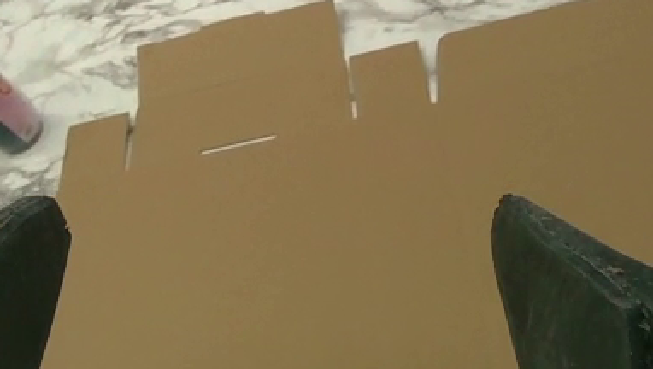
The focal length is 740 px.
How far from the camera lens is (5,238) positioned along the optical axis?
0.119m

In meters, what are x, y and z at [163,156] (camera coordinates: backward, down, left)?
(-0.575, -0.023, 0.128)

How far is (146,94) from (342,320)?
0.282 metres

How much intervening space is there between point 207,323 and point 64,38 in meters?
0.372

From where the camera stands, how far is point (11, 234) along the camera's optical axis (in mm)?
122

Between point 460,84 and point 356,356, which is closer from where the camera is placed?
point 356,356

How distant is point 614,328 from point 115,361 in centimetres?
43.4

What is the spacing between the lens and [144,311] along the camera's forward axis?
0.496 m

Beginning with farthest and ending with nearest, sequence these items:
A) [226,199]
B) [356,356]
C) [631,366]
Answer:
[226,199]
[356,356]
[631,366]

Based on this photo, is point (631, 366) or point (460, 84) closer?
point (631, 366)

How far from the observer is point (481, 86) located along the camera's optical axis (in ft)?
1.745

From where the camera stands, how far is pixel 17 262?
0.405 ft

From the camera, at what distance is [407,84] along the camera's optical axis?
0.552 meters

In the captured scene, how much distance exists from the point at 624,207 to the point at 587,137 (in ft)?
0.187

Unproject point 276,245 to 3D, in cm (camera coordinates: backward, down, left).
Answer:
(-49.9, 3.9, 3.4)

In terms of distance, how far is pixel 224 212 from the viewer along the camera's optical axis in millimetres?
526

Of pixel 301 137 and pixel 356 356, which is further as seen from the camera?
pixel 301 137

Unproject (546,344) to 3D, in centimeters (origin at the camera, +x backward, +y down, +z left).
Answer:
(-12.0, 2.5, -3.4)

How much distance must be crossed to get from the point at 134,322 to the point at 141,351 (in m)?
0.022

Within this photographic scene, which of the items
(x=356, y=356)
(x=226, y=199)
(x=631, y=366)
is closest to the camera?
(x=631, y=366)

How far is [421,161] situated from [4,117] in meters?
0.340

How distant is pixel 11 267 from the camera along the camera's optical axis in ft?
0.399

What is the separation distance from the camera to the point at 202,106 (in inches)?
23.51
